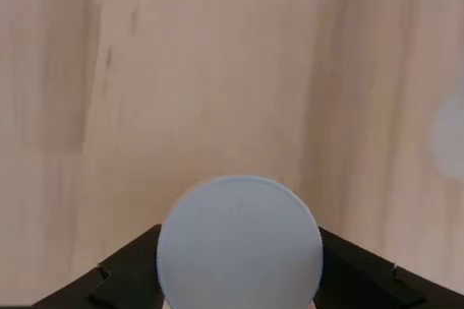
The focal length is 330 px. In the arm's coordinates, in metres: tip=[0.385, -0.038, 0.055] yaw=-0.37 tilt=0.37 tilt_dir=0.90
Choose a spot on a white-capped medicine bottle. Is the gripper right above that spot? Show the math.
White-capped medicine bottle: at (239, 257)
Where the gripper would land: (240, 236)
Gap right in the picture ≈ -0.005 m
Gap up in the picture ≈ -0.002 m
Picture right, in the arm's axes = (cos(yaw), sin(yaw)) = (cos(-0.37), sin(-0.37)) = (0.932, -0.362)
Picture up, in the arm's axes = (-sin(yaw), cos(yaw)) = (0.362, 0.932)
Move = gap right × picture right + gap up × picture up = -0.005 × (0.932, -0.362) + (-0.002) × (0.362, 0.932) = (-0.005, 0.000) m
New position = tip + move = (0.385, -0.038) + (-0.005, 0.000) = (0.380, -0.038) m
Distance to move = √((-0.005)² + 0.000²) = 0.005 m
Lined up (within 0.02 m)? 0.005 < 0.02, so yes
